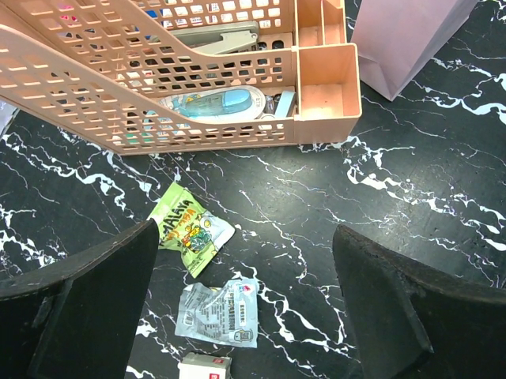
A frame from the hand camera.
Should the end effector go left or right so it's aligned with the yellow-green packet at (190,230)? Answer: Left.
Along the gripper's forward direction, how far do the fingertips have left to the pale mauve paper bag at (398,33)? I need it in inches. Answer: Around 9.3 inches.
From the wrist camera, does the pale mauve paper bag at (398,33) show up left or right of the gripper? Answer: Right.
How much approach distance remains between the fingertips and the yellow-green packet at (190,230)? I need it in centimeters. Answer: Around 13.3 centimeters.
